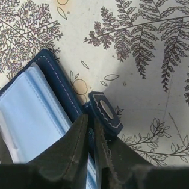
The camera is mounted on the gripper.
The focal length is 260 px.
- how far away is the spot at column 41, row 38 from the camera in this shot
- ~162 millimetres
- Depth of the spot at column 66, row 10 from the viewer?
- ~149 millimetres
- For this image, determine the depth of the spot at column 173, row 24.
- ~122 millimetres
- Say how much deeper the spot at column 159, row 18 sits than the spot at column 103, row 149.
- ~23 millimetres
- How far back from the lens is the spot at column 22, row 35?
- ~170 millimetres
